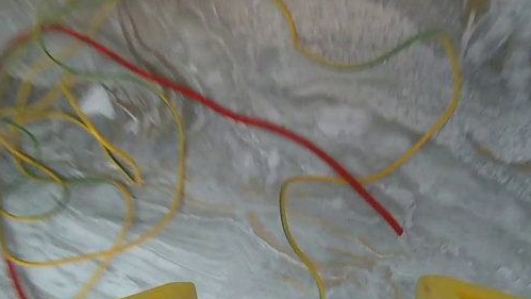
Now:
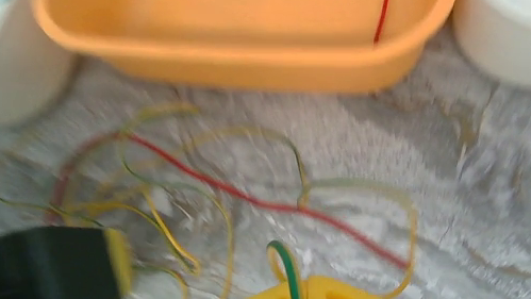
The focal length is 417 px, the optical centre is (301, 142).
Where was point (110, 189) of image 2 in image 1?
[41, 90]
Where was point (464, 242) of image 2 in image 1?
[468, 134]
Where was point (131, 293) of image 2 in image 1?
[71, 208]
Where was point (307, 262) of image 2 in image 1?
[273, 166]
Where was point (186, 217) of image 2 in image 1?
[131, 119]
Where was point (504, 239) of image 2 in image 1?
[520, 129]
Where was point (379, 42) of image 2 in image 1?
out of view
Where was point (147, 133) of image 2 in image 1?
[82, 22]
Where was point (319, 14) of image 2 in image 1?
out of view
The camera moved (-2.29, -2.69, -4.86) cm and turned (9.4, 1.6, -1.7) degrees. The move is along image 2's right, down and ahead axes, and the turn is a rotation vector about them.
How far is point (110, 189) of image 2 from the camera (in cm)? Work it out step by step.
Same point in image 1: (41, 90)
Lens distortion: small
With the camera's turn undone = (41, 90) rotated by (-9.4, -1.6, 1.7) degrees = (28, 150)
Parallax in x = 28 − 110 = -82 px
Pixels from centre = 28 − 301 = -273 px
Depth = (focal length × move right − pixels from centre × move ahead) ÷ parallax = (417 × (-2.29) − (-273) × (-4.86)) ÷ (-82) = (-954.93 − 1326.78) ÷ (-82) = -2281.71 ÷ (-82) = 27.8 cm
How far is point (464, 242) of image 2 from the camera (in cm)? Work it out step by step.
Same point in image 1: (468, 134)
Lens distortion: small
With the camera's turn undone = (468, 134) rotated by (-9.4, -1.6, 1.7) degrees = (456, 207)
Parallax in y = 207 − 242 = -35 px
Pixels from centre = 207 − 142 = 65 px
Depth = (focal length × move down − pixels from centre × move ahead) ÷ parallax = (417 × (-2.69) − 65 × (-4.86)) ÷ (-35) = (-1121.73 − (-315.9)) ÷ (-35) = -805.83 ÷ (-35) = 23.0 cm
